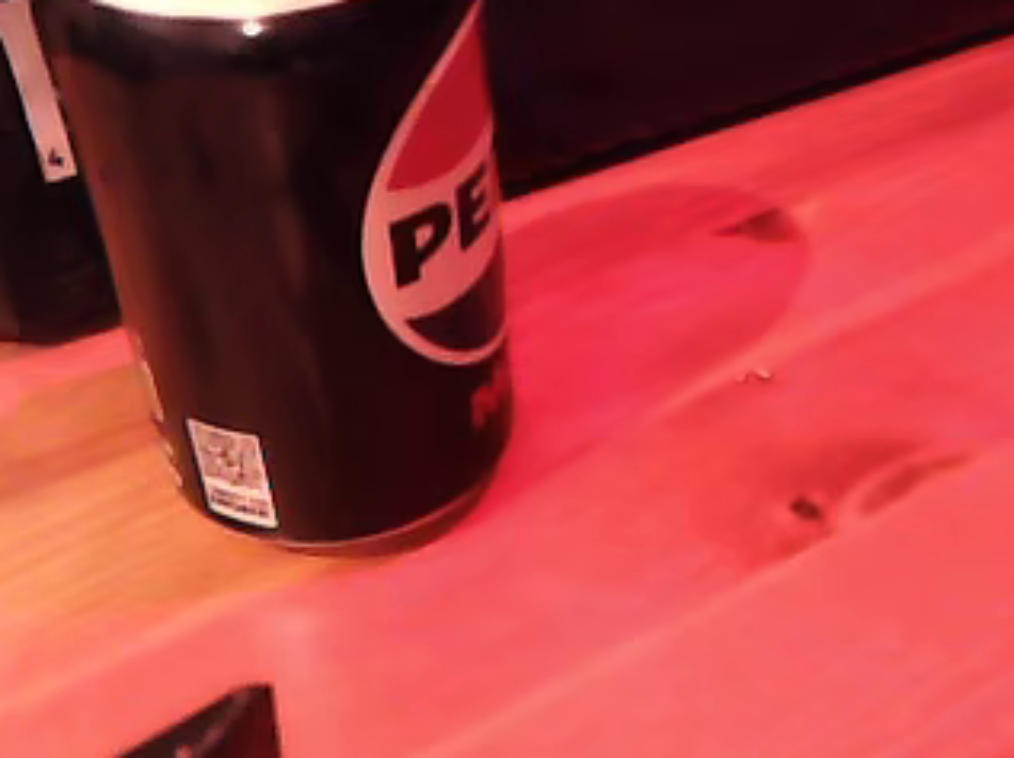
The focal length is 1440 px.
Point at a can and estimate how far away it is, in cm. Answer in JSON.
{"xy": [260, 4], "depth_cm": 19.1}
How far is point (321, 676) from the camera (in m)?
0.237
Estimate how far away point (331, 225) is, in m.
0.211
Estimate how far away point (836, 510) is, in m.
0.268
